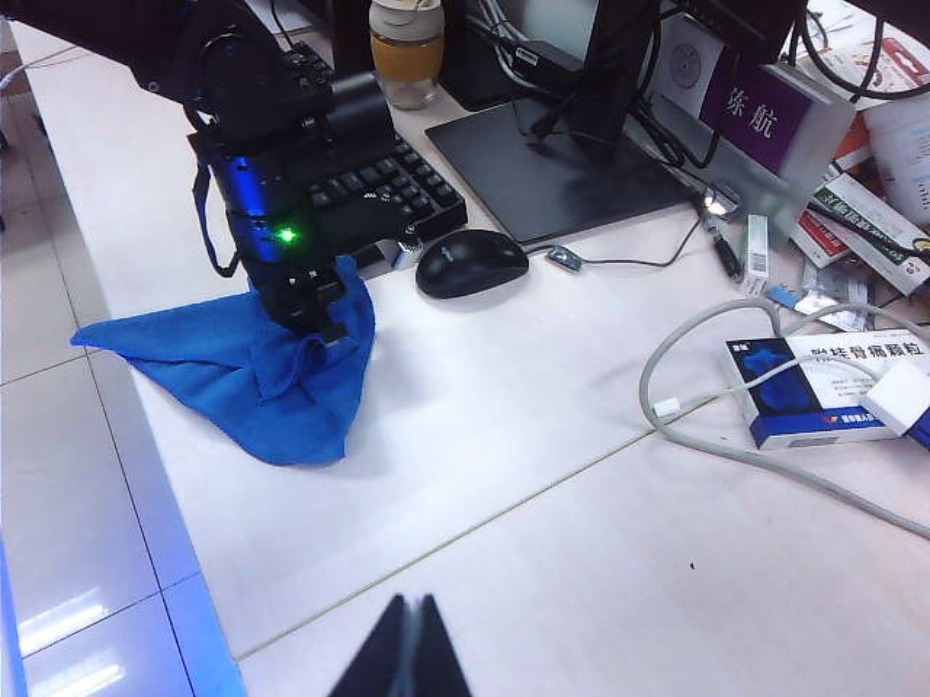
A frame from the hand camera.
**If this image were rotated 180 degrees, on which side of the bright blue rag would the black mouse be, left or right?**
Left.

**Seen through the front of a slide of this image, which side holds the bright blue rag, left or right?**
Left.

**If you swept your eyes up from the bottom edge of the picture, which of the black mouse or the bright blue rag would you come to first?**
The bright blue rag.

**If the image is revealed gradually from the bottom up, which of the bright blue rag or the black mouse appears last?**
The black mouse.

